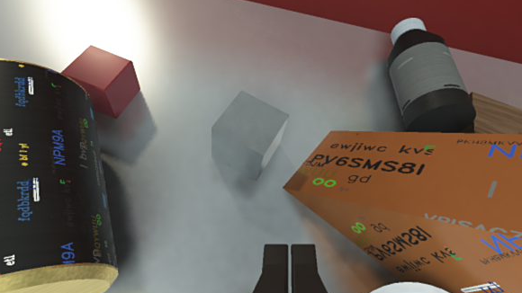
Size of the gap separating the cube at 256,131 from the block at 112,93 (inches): 3 inches
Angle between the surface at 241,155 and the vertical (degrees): 0°
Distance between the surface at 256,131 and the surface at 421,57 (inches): 6 inches
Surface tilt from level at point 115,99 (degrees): 90°
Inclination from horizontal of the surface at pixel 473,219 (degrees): 45°
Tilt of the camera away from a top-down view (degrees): 32°
